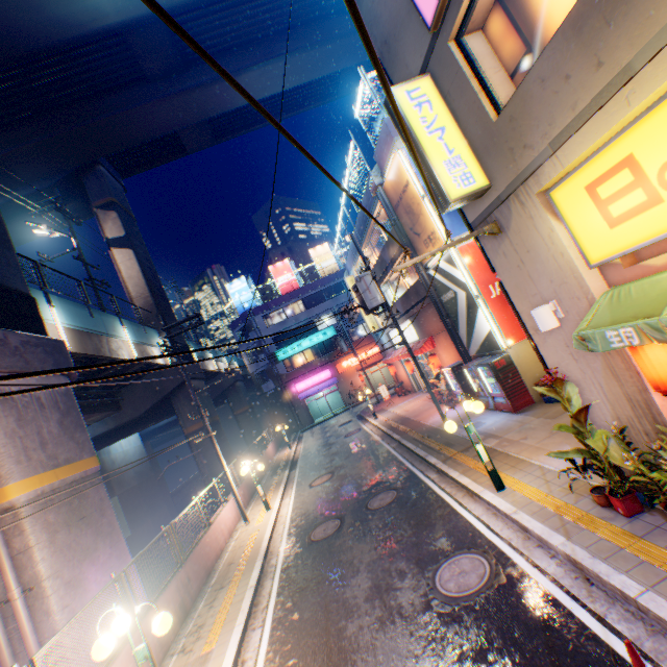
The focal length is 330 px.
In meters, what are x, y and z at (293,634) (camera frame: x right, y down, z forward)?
(-0.82, 6.11, 6.78)

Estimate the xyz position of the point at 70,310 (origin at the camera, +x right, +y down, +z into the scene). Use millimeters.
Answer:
(-11053, -985, 14008)

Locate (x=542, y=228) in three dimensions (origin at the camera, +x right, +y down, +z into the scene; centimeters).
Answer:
(342, -172, 546)

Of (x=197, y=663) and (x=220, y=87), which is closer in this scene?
(x=197, y=663)

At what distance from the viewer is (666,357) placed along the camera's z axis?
14.8ft

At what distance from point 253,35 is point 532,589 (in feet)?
96.2

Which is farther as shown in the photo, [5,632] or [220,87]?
[220,87]

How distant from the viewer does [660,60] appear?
3.31 m

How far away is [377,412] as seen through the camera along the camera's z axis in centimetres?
2633

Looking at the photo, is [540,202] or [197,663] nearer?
[540,202]

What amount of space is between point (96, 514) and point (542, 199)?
13365mm

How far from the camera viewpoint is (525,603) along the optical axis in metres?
5.08

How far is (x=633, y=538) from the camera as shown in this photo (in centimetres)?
506

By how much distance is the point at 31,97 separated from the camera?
19.2m

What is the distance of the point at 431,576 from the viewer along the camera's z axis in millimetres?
6539

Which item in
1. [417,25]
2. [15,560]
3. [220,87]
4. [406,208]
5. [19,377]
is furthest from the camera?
[220,87]

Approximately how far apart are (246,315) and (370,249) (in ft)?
74.7

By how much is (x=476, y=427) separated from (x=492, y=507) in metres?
5.39

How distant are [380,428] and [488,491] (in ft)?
40.9

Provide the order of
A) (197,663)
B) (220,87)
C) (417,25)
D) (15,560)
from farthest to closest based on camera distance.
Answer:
(220,87) → (15,560) → (197,663) → (417,25)

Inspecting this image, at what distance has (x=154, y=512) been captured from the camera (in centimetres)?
2844

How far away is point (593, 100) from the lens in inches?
157

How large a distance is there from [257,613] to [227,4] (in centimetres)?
2814
